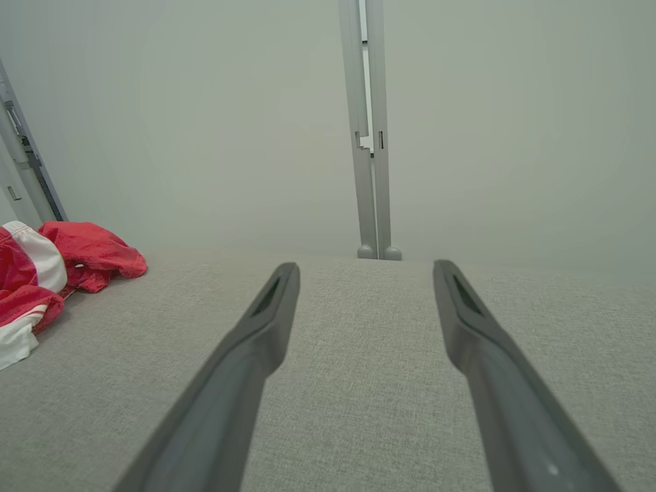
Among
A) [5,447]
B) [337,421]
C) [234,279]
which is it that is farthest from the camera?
[234,279]

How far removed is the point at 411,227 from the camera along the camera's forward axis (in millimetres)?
758

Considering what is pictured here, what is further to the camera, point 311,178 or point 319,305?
point 311,178

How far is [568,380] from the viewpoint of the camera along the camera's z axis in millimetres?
247

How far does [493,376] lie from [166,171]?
1.005 metres

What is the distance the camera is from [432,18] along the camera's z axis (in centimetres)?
57.3

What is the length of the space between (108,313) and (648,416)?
53.4cm

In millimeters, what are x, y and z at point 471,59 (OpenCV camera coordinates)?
(257, -334, 577)

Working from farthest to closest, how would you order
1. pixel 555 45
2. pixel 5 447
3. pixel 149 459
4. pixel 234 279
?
pixel 555 45
pixel 234 279
pixel 5 447
pixel 149 459

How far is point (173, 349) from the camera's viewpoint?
1.129 feet

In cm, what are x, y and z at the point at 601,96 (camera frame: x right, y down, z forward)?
(46.6, -25.5, 52.8)

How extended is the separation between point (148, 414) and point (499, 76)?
69.3 centimetres

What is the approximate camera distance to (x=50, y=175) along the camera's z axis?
3.600ft

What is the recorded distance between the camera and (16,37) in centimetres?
90.9

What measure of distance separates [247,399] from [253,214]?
0.848 meters

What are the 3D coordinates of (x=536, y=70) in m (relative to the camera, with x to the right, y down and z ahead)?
(0.361, -0.304, 0.548)

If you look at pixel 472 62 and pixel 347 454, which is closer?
pixel 347 454

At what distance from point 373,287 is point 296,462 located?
0.716 feet

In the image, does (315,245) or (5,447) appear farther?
(315,245)

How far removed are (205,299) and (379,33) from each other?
0.557 metres

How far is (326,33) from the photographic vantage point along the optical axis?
0.650 metres

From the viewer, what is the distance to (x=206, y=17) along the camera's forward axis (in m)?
0.717

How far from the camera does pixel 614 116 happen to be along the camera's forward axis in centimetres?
53.2
